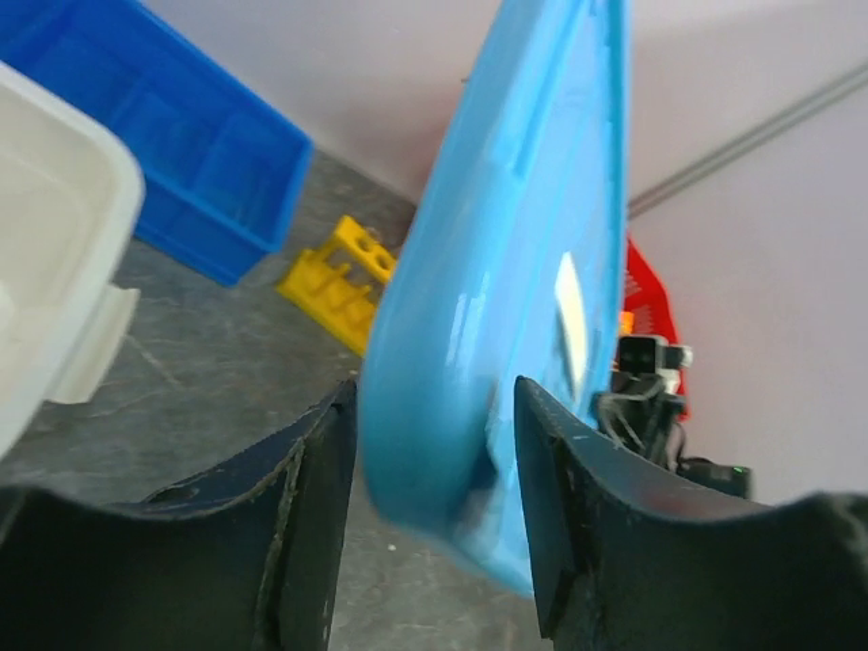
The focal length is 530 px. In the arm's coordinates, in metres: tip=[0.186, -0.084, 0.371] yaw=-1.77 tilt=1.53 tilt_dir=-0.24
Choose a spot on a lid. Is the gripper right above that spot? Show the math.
Lid: at (463, 267)
Where the gripper would land: (47, 589)
Offset right in the picture ≈ -0.019 m, after correcting for the viewing angle (in raw pixels, the point is right of the landing spot)
Offset up in the picture ≈ 0.017 m
Picture right, in the arm's axes = (cos(yaw), sin(yaw)) = (cos(-1.77), sin(-1.77)) = (-0.198, -0.980)
Picture up, in the arm's axes = (-sin(yaw), cos(yaw)) = (0.980, -0.198)
Move = offset right × picture right + offset up × picture up = -0.019 × (-0.198, -0.980) + 0.017 × (0.980, -0.198) = (0.020, 0.015) m
New position = tip + move = (0.186, -0.084) + (0.020, 0.015) = (0.206, -0.069) m
Length of the move = √(0.020² + 0.015²) = 0.025 m
Lined up (within 0.02 m)? 0.025 ≥ 0.02, so no
